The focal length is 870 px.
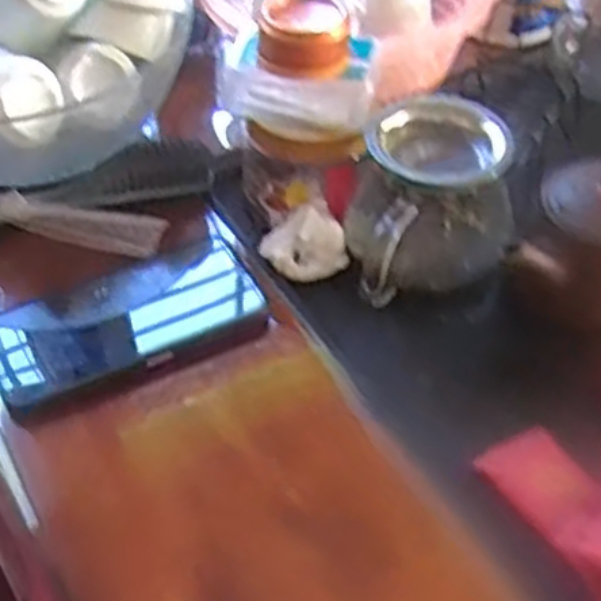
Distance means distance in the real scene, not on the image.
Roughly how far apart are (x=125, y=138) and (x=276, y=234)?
122 mm

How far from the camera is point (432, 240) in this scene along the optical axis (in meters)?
0.54

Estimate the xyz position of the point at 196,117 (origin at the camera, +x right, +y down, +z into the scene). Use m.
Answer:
(-0.086, -0.149, 0.719)

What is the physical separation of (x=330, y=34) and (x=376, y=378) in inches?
7.83

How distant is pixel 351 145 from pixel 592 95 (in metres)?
0.26

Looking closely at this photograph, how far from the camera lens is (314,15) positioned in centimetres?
52.0

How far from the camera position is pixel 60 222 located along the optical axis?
1.848 ft

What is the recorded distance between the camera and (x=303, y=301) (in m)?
0.54

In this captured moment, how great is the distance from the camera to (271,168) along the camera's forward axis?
616mm

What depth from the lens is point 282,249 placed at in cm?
55.0

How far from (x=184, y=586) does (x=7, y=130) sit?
277 millimetres

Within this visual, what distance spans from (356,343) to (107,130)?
20.2cm

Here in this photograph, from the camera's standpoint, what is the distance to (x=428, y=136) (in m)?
0.53

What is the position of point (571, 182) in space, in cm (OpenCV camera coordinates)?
(14.8, -6.4, 50.9)

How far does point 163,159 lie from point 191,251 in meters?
0.07

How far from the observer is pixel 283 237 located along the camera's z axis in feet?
1.83

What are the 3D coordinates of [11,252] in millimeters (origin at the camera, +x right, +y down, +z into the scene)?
(-189, -32, 554)

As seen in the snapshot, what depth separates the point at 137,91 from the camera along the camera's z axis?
0.54 meters
